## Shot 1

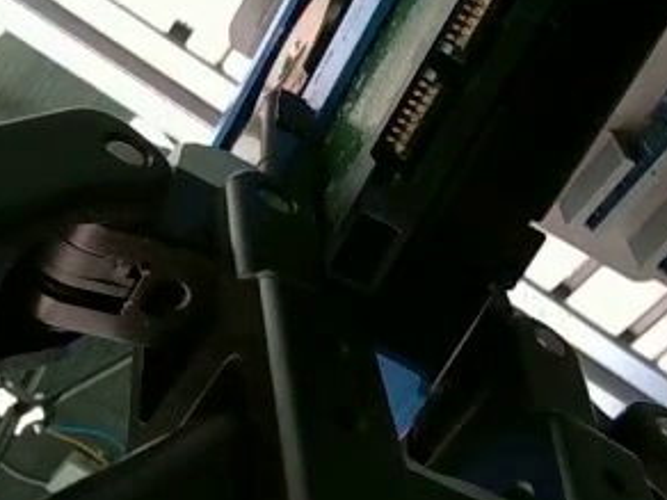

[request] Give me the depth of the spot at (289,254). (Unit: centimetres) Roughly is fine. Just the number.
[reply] 11
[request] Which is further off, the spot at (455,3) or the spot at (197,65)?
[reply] spot at (197,65)
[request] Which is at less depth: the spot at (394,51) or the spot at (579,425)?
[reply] spot at (579,425)
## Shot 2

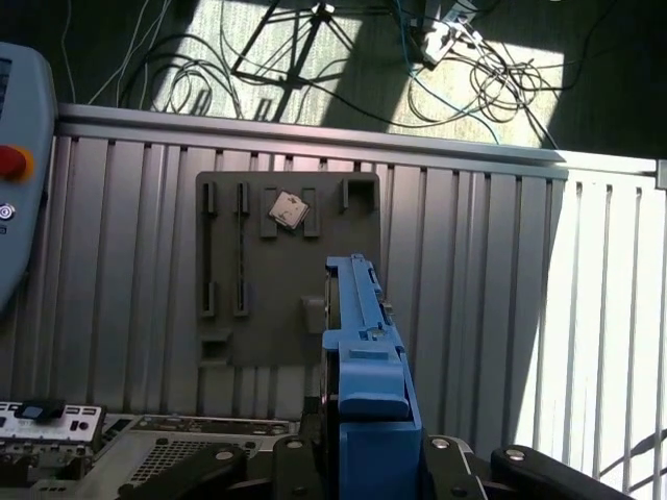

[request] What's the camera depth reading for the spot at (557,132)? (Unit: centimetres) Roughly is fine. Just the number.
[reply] 138
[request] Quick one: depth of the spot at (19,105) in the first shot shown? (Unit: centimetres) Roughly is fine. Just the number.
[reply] 127
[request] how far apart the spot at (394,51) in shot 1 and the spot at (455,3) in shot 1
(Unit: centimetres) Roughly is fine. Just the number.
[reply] 2
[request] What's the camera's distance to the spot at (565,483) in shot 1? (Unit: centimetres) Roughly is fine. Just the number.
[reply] 10
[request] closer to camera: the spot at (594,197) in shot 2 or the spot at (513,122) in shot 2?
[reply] spot at (594,197) in shot 2
